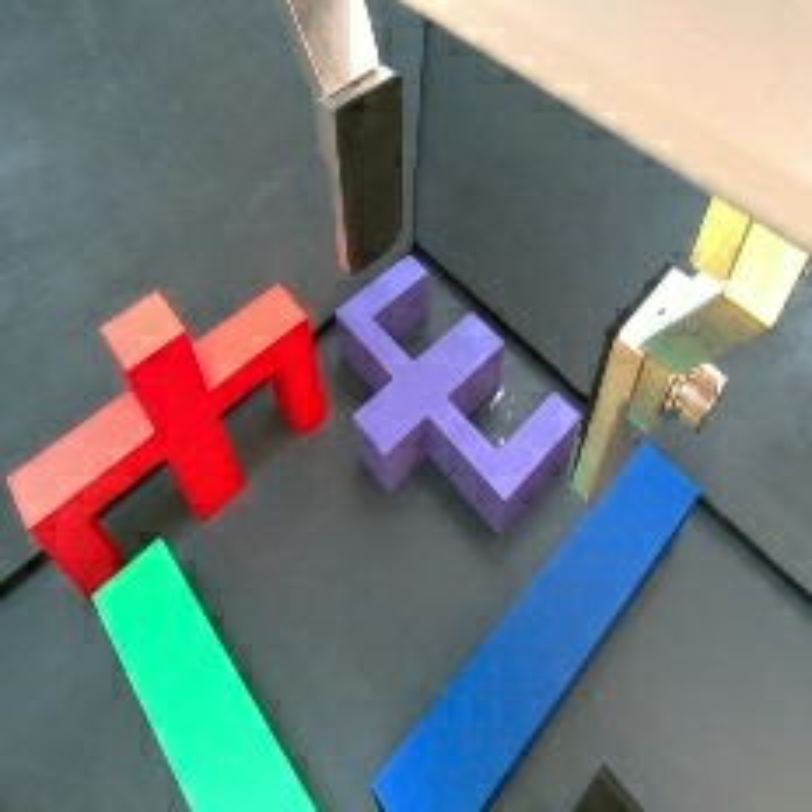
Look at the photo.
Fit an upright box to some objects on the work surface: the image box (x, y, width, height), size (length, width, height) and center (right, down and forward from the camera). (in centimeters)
purple puzzle piece: [336, 259, 245, 273], [15.5, 10.0, 3.0], [1.7, 0.8, 34.6] cm

